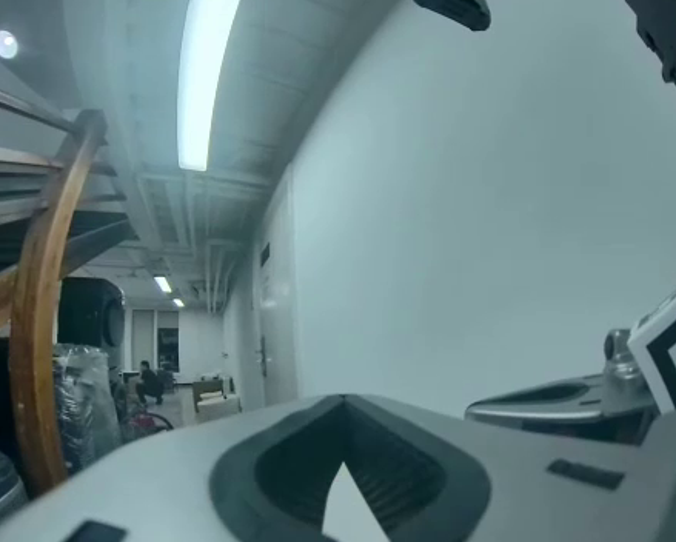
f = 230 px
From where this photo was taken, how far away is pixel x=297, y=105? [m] 1.25 m.
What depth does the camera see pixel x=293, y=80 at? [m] 1.09 m.
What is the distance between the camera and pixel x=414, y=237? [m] 0.50 m.
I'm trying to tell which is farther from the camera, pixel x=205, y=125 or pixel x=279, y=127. Pixel x=279, y=127.
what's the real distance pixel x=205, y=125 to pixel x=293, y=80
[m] 0.54 m.
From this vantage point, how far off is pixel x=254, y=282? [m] 1.93 m.
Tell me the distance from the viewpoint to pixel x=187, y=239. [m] 2.21 m.
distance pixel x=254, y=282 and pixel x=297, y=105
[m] 1.38 m.
